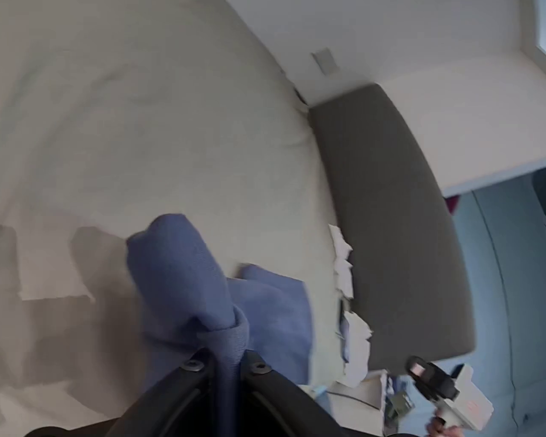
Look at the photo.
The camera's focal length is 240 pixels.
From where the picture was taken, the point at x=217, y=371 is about 3.1 in away.
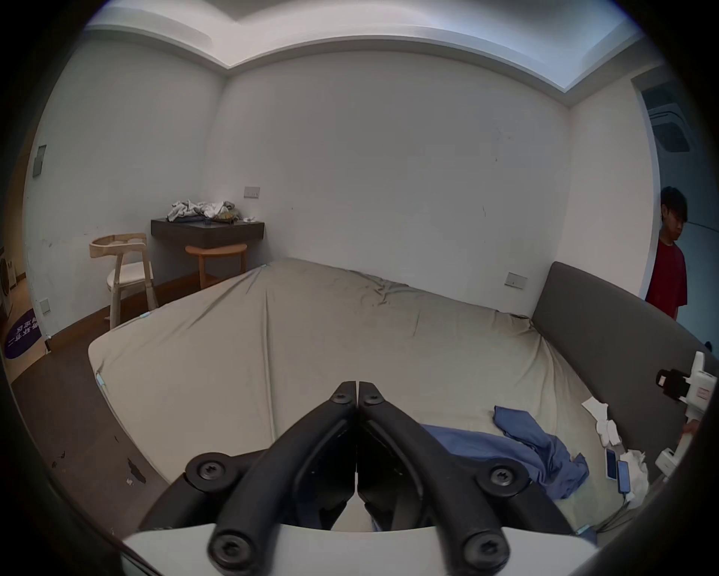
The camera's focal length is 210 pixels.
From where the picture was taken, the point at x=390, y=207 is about 53.4 in away.
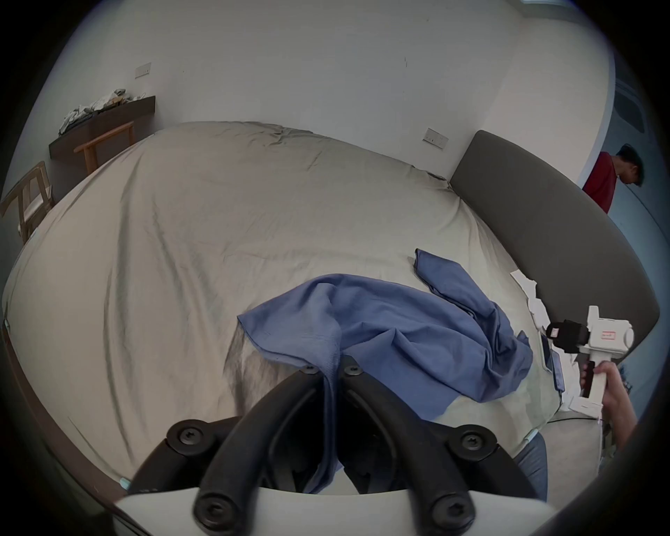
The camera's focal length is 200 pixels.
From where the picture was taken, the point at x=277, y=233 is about 14.1 in away.
